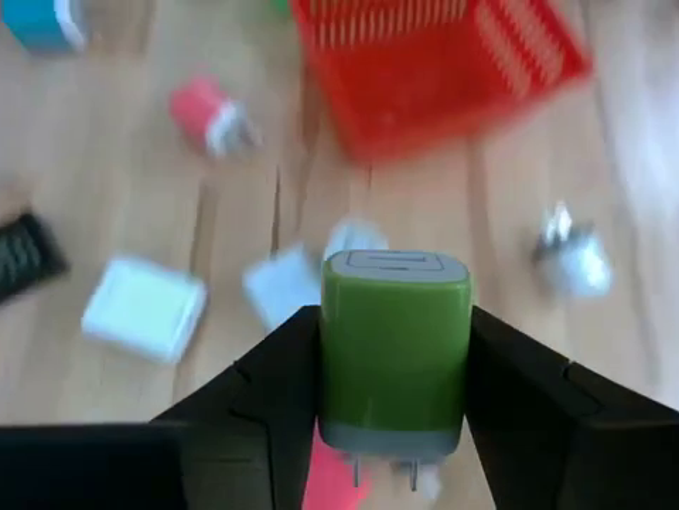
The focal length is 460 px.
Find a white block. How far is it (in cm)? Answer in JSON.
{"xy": [146, 306], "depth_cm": 22.5}
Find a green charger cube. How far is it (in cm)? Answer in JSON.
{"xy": [393, 292], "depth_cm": 8.7}
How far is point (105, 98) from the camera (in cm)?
27.2
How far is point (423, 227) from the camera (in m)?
0.278
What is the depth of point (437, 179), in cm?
28.9
